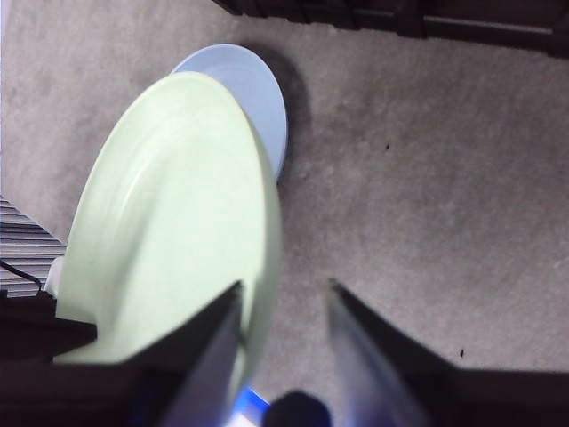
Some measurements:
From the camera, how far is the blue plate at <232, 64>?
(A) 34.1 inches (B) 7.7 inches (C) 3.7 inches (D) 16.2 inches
D
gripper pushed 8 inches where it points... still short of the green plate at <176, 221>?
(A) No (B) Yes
A
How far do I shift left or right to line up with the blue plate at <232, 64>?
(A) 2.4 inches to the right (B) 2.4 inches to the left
B
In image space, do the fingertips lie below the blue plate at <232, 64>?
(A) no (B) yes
B
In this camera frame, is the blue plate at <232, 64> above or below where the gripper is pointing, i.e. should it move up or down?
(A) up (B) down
A
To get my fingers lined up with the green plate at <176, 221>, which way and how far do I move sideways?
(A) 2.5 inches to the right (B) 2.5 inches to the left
B
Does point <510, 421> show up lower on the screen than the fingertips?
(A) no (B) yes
B
